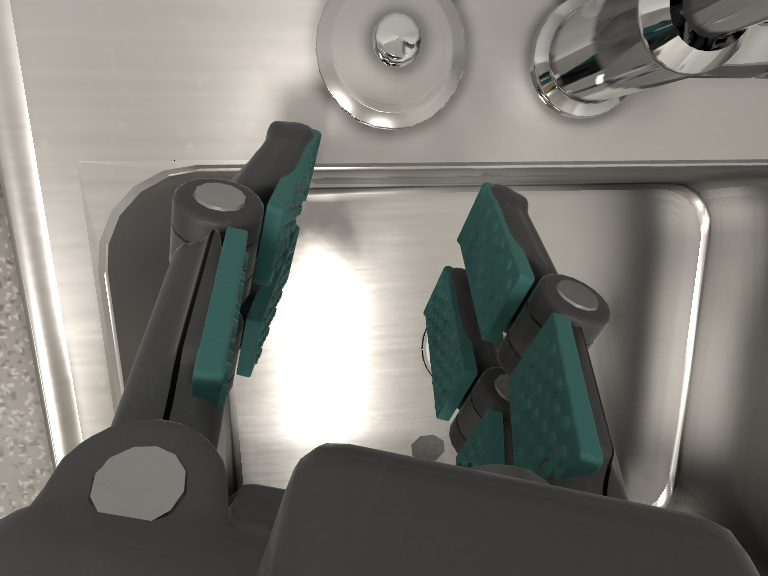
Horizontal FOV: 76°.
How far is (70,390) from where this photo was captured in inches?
9.57

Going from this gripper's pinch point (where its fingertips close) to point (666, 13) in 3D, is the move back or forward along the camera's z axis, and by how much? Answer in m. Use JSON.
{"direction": "forward", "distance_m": 0.019}

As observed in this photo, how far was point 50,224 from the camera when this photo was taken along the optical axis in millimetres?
225

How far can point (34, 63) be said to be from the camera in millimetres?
210

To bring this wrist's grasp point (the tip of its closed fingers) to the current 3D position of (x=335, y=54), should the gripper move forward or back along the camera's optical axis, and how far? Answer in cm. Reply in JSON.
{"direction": "forward", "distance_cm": 7.9}

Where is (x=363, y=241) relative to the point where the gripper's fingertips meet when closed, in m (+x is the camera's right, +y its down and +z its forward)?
(-0.015, -0.033, 0.280)

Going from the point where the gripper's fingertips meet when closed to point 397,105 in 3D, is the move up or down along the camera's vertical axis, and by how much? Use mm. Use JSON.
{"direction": "up", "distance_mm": 76}

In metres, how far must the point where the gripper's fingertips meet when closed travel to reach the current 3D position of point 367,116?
0.11

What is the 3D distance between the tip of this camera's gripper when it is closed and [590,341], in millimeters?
60

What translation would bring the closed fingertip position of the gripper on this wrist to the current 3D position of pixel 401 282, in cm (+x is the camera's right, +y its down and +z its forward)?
(1.7, 0.2, 29.1)

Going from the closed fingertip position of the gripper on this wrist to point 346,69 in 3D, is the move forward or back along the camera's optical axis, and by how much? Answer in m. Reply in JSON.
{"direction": "forward", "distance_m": 0.081}

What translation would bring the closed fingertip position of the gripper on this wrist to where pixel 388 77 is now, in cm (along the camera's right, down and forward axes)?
(0.4, -8.7, 8.3)

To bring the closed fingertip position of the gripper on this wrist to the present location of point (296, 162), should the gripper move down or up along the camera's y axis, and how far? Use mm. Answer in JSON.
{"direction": "up", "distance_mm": 22}

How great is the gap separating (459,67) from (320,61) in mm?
63

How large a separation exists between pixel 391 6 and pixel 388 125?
0.05m

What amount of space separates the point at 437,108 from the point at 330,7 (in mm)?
63

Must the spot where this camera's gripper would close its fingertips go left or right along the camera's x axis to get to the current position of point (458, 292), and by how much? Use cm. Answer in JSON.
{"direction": "right", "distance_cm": 2.4}

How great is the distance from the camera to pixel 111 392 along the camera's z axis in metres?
0.25

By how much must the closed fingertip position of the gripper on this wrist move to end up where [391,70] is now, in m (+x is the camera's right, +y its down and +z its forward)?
(0.005, -0.090, 0.082)

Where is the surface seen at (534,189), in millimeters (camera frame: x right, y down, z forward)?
(129, -84, 421)
